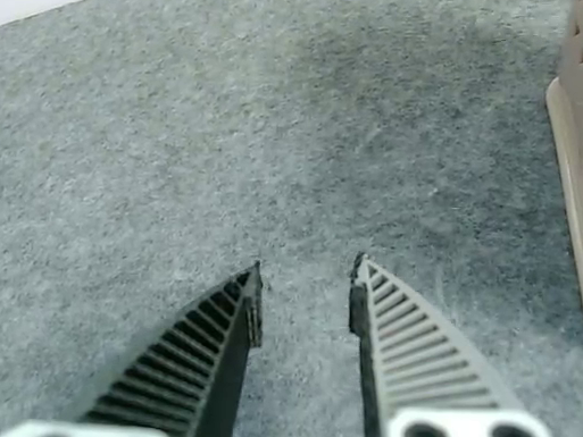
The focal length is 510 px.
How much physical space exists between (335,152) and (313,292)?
0.075 meters

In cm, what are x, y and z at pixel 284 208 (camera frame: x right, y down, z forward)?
(-0.3, -0.5, 24.0)

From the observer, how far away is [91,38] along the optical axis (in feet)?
1.264

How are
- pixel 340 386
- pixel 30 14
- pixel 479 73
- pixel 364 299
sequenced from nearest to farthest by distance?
pixel 364 299
pixel 340 386
pixel 479 73
pixel 30 14

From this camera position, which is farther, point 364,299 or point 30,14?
point 30,14

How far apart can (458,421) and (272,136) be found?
0.207 meters

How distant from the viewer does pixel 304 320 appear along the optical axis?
0.672 feet

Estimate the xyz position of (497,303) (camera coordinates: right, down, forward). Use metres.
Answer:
(0.074, 0.031, 0.188)

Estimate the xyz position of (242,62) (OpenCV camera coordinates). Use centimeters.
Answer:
(-3.0, -9.7, 31.5)

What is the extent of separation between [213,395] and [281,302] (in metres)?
0.119

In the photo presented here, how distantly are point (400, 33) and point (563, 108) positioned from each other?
0.107 metres

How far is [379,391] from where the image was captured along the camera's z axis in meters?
0.090

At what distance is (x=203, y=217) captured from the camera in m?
0.250

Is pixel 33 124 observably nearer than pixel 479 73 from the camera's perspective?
No

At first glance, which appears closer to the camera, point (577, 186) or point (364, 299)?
point (364, 299)

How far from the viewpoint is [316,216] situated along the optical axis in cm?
23.2

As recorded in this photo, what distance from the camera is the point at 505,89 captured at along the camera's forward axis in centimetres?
24.5

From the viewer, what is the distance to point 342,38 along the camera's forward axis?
30.2 centimetres

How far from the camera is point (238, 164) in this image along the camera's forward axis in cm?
26.5

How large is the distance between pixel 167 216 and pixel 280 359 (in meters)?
0.099

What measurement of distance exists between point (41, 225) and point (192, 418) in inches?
9.08

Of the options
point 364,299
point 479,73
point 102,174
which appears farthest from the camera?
point 102,174

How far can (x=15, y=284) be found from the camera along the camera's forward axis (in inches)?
10.23
